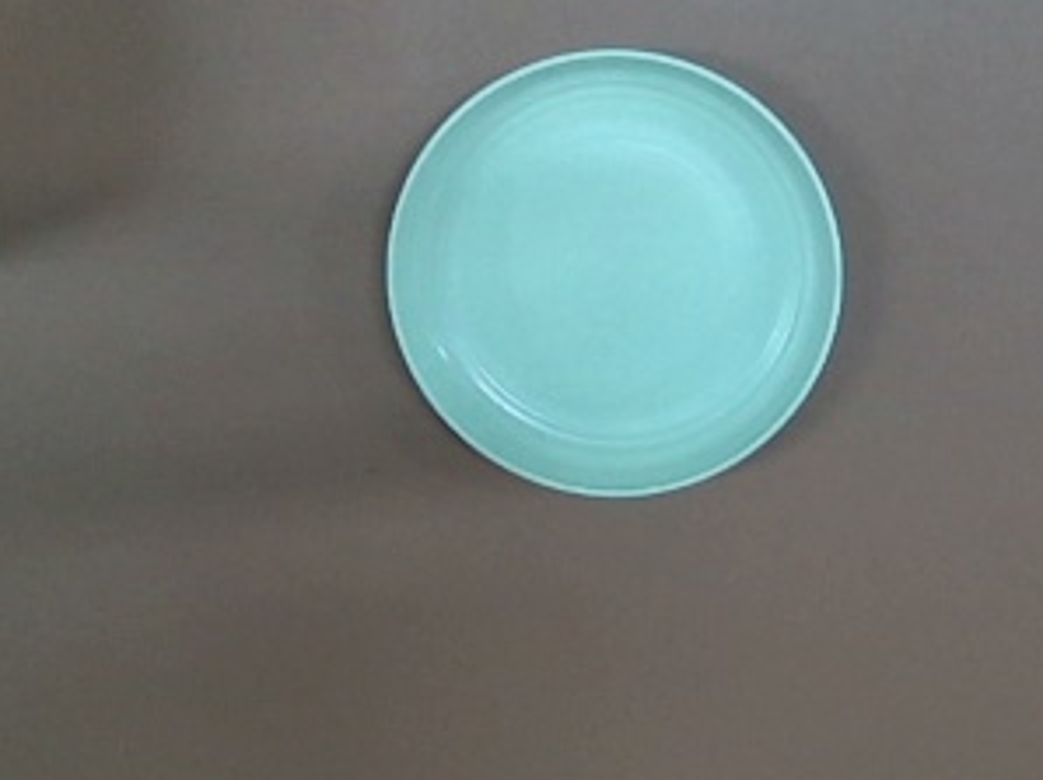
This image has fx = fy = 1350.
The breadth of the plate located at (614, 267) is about 19.5 cm.
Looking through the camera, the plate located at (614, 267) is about 59.7 cm away.
